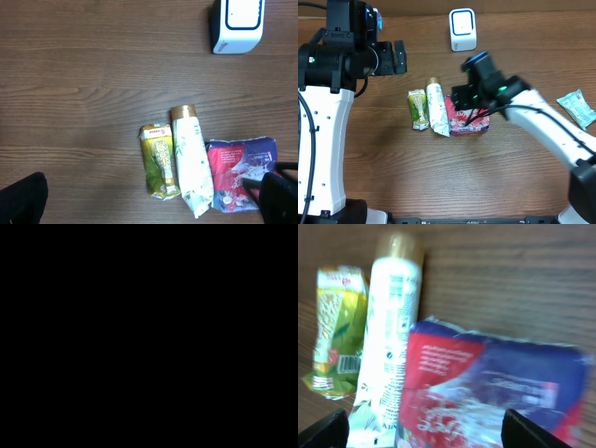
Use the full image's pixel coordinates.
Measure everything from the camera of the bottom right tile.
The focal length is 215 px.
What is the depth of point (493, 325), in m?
0.206
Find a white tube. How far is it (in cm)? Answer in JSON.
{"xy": [385, 349], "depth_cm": 19.1}
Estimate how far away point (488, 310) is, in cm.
20.8
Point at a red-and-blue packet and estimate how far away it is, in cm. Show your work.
Position in the image: (492, 391)
Endpoints: (403, 387), (582, 413)
Size in pixels = sqrt((582 - 403)^2 + (413 - 387)^2) = 181 px
Real size: about 12.8 cm
Distance from the camera = focal length * real size / size in pixels = 215 * 12.8 / 181 = 15.2 cm
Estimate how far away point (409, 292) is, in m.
0.192
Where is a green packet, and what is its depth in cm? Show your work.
Position in the image: (340, 337)
Endpoints: (328, 398), (346, 266)
Size in pixels = sqrt((346 - 328)^2 + (398 - 266)^2) = 133 px
Real size: about 13.5 cm
Distance from the camera = focal length * real size / size in pixels = 215 * 13.5 / 133 = 21.8 cm
